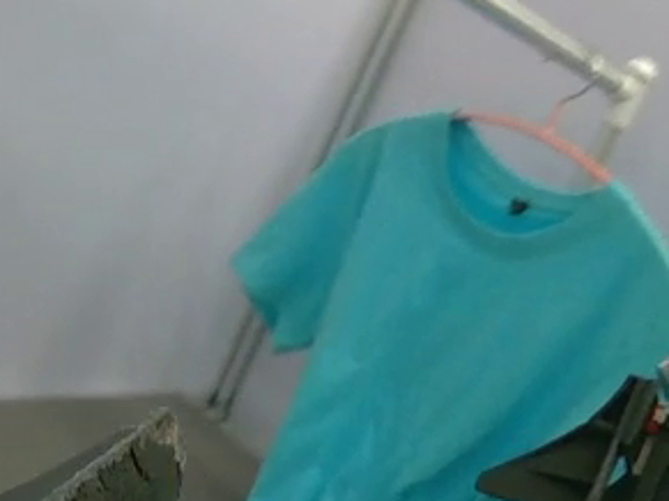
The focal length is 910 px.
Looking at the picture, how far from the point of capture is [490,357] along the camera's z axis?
0.767 m

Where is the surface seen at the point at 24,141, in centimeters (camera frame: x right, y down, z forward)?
(-27.1, -9.5, 86.6)

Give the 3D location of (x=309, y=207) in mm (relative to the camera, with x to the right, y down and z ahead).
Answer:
(-22, -40, 900)

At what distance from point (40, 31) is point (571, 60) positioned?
45.2 cm

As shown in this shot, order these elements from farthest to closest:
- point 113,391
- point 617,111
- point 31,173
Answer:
point 113,391
point 31,173
point 617,111

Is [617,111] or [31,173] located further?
[31,173]

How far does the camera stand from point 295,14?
1025 mm

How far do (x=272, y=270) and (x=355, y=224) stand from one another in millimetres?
106

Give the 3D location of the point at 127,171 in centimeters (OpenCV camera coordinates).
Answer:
(-20.3, -7.8, 96.2)

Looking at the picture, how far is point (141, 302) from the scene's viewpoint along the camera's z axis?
1058 mm

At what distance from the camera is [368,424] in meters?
0.837

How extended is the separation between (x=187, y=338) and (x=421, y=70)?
433mm

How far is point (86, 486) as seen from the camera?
0.387 feet

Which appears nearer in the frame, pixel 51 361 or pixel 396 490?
pixel 396 490

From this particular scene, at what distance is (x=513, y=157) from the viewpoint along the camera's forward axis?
1003mm

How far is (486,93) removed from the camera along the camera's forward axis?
3.413ft

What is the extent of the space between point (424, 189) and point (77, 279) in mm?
384

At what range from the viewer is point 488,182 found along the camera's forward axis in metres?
0.806

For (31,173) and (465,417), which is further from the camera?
(31,173)

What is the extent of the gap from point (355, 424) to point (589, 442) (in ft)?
1.133

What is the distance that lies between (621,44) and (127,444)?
0.917 meters

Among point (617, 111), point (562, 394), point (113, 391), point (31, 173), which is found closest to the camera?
point (562, 394)

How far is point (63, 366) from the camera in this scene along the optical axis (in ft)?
3.336
